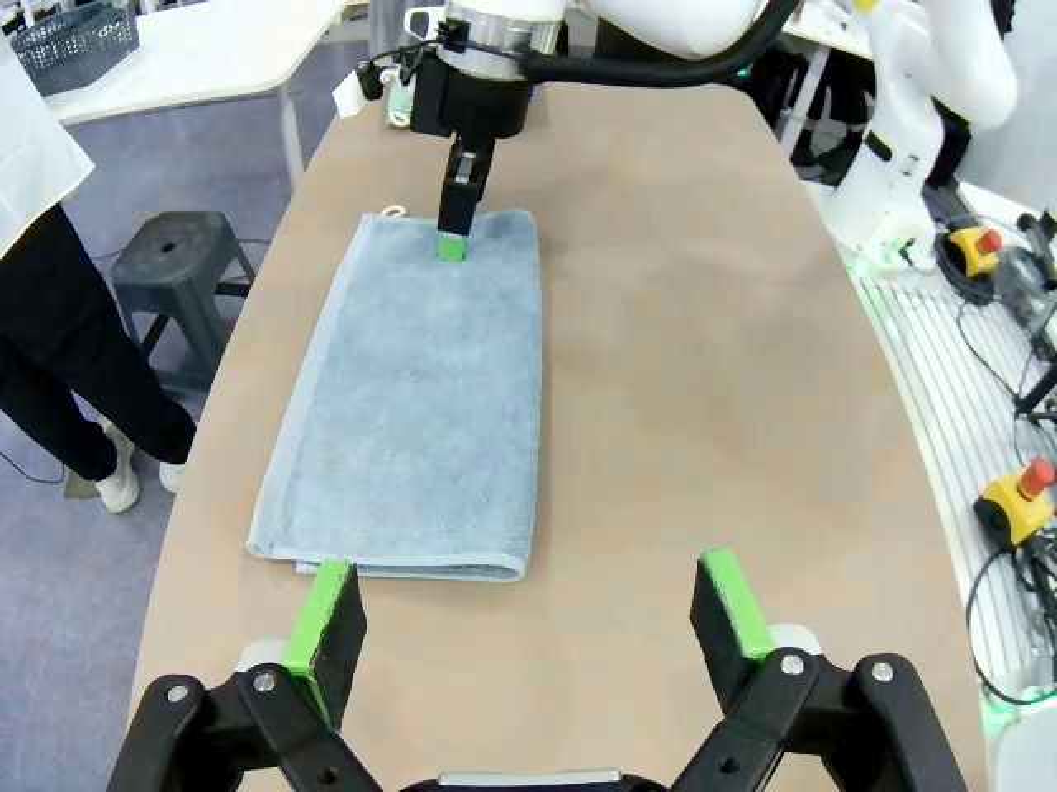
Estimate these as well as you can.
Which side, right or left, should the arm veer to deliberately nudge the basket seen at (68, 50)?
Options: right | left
left
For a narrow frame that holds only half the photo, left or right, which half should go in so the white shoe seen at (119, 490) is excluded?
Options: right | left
right
